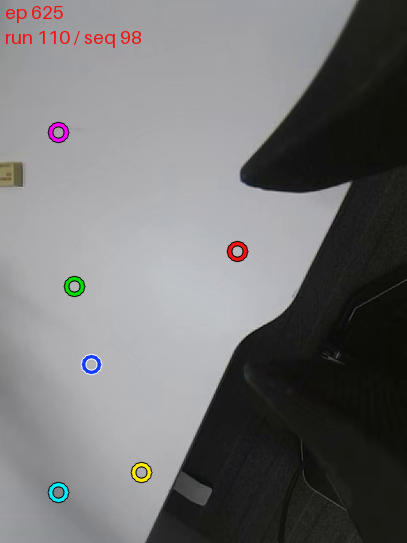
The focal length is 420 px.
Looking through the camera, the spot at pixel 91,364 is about 38.6 cm away.
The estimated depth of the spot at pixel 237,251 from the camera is 33.0 cm.
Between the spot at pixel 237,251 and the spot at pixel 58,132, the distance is 19.8 cm.
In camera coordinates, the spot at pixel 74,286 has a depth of 38.6 cm.
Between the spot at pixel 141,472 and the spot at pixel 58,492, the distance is 9.8 cm.
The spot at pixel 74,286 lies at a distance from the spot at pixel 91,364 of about 7.4 cm.
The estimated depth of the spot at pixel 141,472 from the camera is 37.6 cm.
